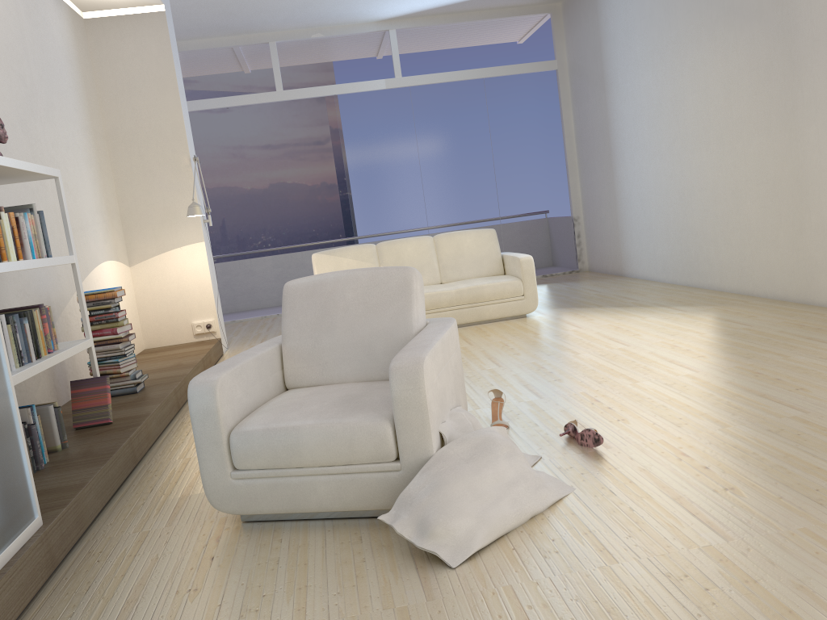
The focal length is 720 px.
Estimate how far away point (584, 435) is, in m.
3.048
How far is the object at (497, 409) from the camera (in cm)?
350.9
